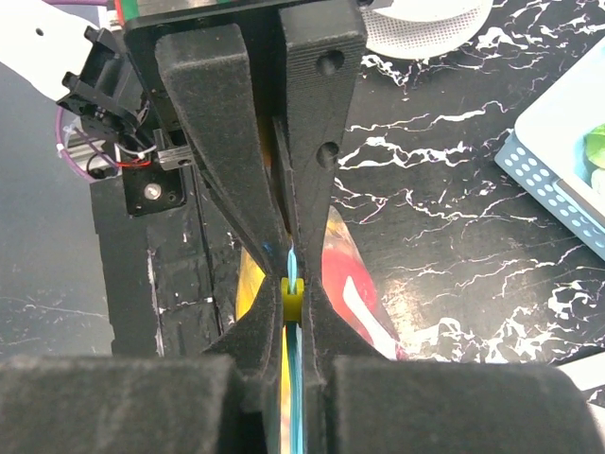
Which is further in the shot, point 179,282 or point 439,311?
point 179,282

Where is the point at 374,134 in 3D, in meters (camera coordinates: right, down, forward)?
(0.083, -0.106, 0.474)

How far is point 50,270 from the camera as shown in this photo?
46.7cm

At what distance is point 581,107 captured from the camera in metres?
0.46

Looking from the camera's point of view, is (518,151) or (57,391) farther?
(518,151)

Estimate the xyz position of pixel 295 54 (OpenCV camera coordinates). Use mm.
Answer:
(-2, -43, 103)

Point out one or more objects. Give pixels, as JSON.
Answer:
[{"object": "strip", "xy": [295, 397]}]

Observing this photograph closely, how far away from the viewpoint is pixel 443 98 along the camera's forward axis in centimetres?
47.7

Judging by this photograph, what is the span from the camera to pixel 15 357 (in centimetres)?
44.7

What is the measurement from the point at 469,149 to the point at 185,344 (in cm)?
37.9

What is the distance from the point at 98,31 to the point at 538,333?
50.0 centimetres

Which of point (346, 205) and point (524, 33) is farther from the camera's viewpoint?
point (524, 33)

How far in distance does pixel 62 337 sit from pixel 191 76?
1.476 ft

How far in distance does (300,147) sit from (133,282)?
0.39 metres

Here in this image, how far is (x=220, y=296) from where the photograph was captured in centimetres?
44.8

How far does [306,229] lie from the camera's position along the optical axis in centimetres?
14.6

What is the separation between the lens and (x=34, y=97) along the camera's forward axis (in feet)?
1.72

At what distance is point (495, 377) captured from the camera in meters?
0.03
